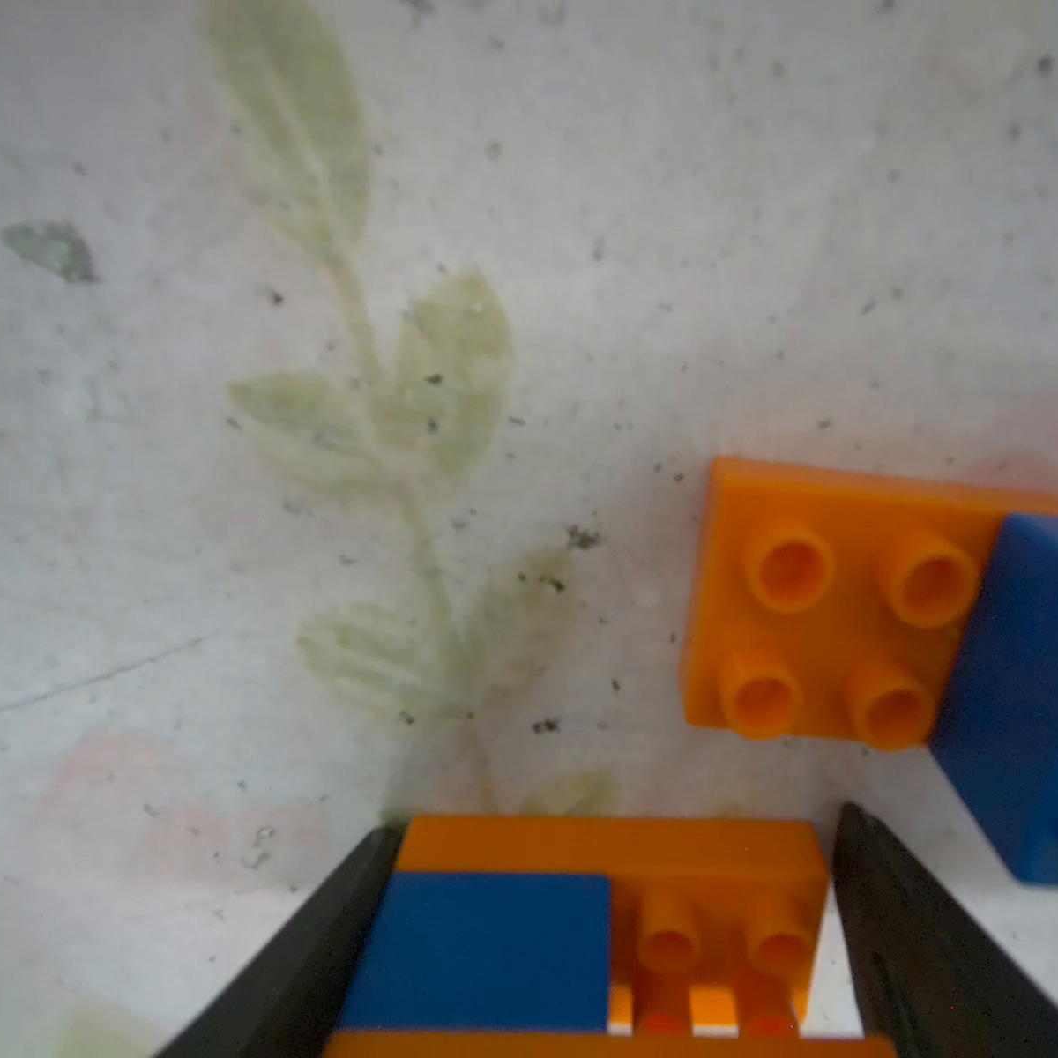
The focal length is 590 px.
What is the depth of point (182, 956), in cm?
10.5
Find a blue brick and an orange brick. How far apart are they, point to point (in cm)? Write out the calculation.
Blue brick: pixel (487, 949), depth ≈ 7.7 cm
Orange brick: pixel (839, 575), depth ≈ 6.9 cm
Gap across the image ≈ 6.3 cm
Depth gap = 7.7 - 6.9 = 0.8 cm
Straight-line distance = √(gap across the image² + depth gap²) = √(6.3² + 0.8²) = 6.4 cm
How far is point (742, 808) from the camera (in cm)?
9.4
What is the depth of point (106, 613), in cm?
8.2
